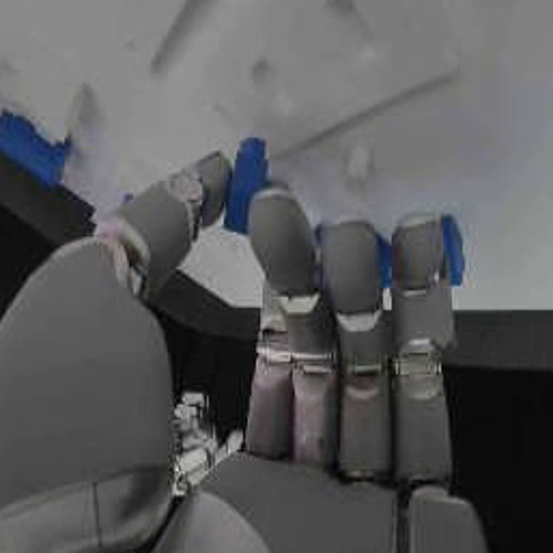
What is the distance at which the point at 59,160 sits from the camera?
0.589 ft

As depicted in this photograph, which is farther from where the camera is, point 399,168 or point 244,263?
point 244,263

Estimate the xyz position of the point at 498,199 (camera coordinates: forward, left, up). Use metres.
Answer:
(0.117, -0.106, 0.030)

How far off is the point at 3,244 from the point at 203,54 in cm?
61.7

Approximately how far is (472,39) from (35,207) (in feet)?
1.759

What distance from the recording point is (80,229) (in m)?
0.367

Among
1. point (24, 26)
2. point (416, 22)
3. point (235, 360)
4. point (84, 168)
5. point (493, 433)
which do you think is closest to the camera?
point (416, 22)

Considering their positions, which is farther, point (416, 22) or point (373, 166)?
point (373, 166)

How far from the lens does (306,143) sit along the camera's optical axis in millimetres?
135

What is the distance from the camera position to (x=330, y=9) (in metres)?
0.077

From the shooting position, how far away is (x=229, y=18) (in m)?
0.093

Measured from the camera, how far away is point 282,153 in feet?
0.483

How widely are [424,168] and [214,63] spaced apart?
9.7 cm

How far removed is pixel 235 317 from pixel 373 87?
40.6 cm

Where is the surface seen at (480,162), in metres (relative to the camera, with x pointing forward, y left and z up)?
(0.108, -0.088, 0.039)

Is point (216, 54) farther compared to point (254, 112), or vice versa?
point (254, 112)

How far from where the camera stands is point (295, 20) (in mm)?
82

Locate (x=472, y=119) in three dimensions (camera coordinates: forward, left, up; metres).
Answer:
(0.095, -0.076, 0.048)

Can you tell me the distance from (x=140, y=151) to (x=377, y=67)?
0.150 meters

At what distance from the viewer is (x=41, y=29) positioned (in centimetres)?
9.9

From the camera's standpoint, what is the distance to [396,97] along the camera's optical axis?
10.1 cm

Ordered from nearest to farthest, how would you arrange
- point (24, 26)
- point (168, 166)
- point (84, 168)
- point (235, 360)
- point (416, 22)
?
1. point (416, 22)
2. point (24, 26)
3. point (168, 166)
4. point (84, 168)
5. point (235, 360)

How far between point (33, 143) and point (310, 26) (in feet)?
0.672
